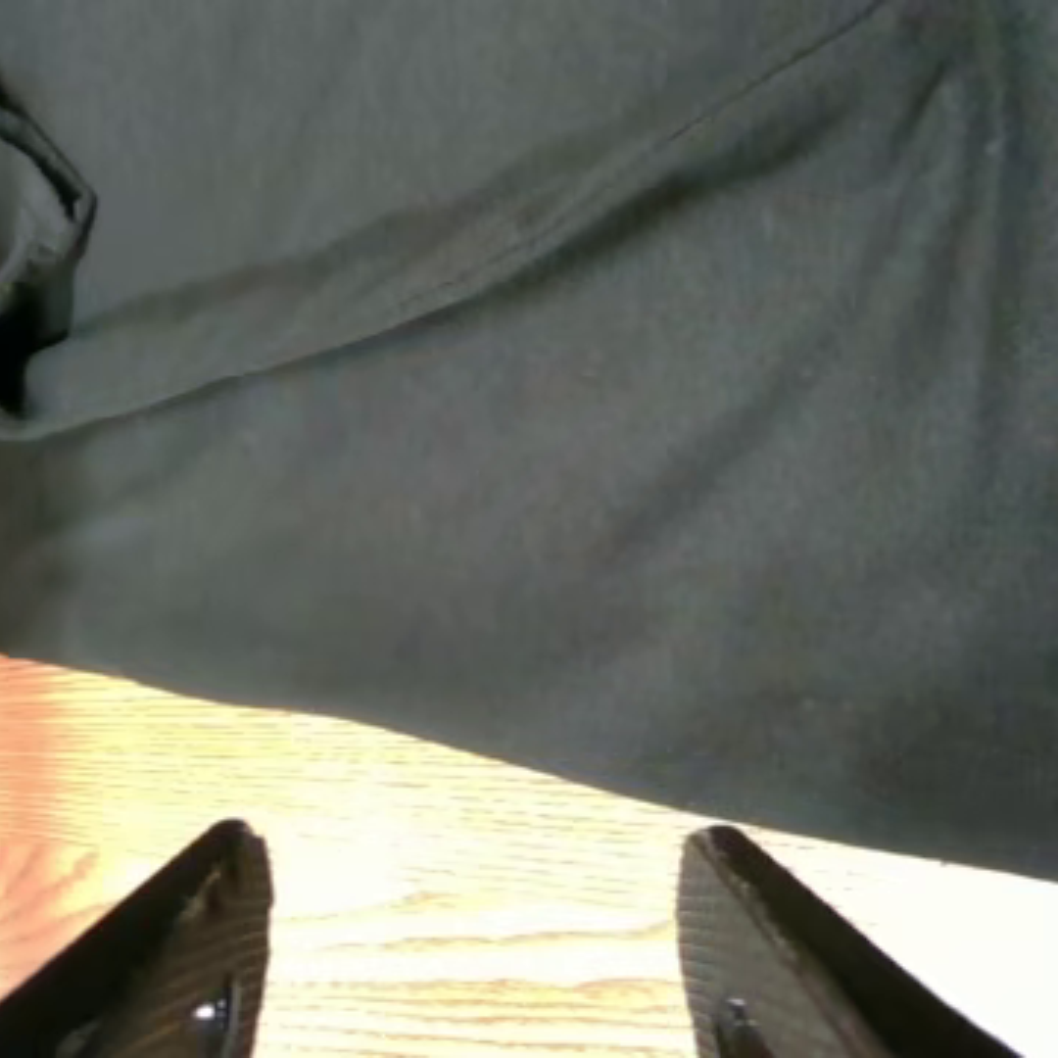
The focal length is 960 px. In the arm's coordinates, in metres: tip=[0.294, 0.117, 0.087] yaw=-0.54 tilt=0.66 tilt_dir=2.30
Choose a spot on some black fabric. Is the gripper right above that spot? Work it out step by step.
Black fabric: at (703, 401)
Where the gripper would land: (796, 614)
Gap right in the picture: about -0.021 m
Gap up in the picture: about 0.037 m
Picture right, in the arm's axes = (cos(yaw), sin(yaw)) = (cos(-0.54), sin(-0.54)) = (0.858, -0.514)
Picture up, in the arm's axes = (-sin(yaw), cos(yaw)) = (0.514, 0.858)
Move = gap right * picture right + gap up * picture up = -0.021 * (0.858, -0.514) + 0.037 * (0.514, 0.858) = (0.001, 0.043) m
Goal = tip + move = (0.294, 0.117) + (0.001, 0.043) = (0.295, 0.160) m
Distance to move = sqrt(0.001^2 + 0.043^2) = 0.043 m
Lined up (within 0.02 m)? 0.043 >= 0.02, so no
